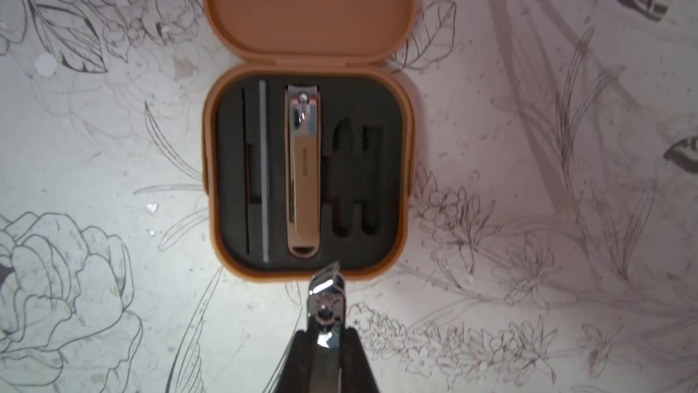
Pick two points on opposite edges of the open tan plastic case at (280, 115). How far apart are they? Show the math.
True size ≈ 10.6 cm
Edges: (203, 115), (413, 115)
Size in pixels = 413 − 203 = 210 px
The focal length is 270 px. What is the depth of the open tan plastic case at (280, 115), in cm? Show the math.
Depth = focal length × true size / size in pixels = 270 × 10.6 / 210 = 13.6 cm
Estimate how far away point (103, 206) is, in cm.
15.6
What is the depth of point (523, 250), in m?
0.176
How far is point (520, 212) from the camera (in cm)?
17.3
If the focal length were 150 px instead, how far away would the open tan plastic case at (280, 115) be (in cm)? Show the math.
Depth = focal length × true size / size in pixels = 150 × 10.6 / 210 = 7.6 cm
